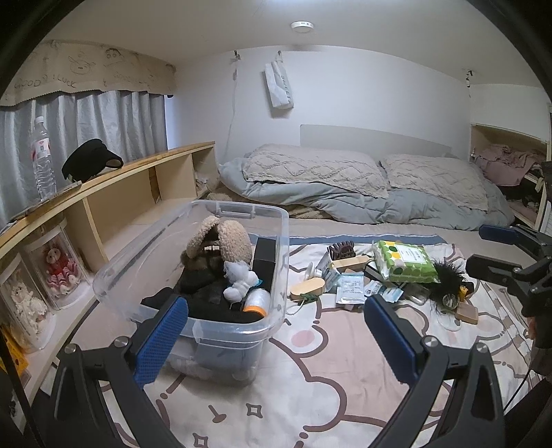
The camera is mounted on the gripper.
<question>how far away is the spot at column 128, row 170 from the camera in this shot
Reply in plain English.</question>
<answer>Along the camera's viewing axis, the spot at column 128, row 170 is 55.2 cm out.</answer>
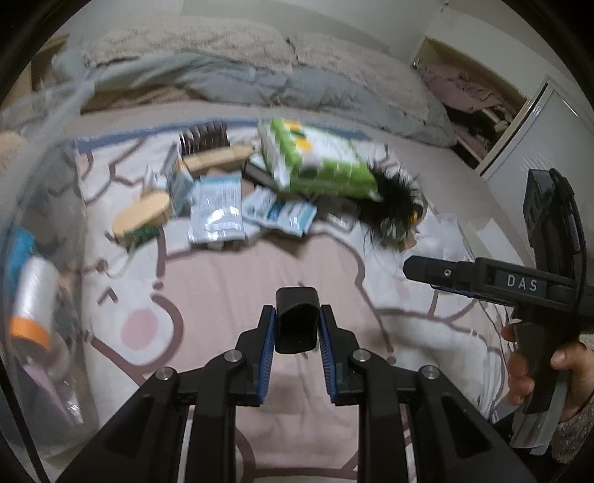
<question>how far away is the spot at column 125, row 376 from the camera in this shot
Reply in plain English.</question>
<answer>Along the camera's viewing axis, the spot at column 125, row 376 is 15.4 cm out.</answer>
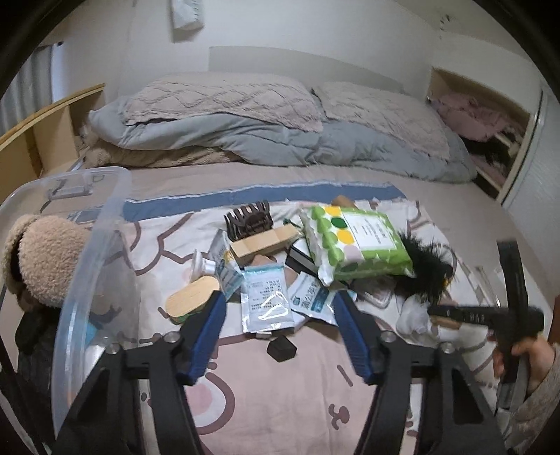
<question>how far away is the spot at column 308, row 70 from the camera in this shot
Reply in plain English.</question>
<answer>Along the camera's viewing axis, the spot at column 308, row 70 is 84.2 cm out.</answer>
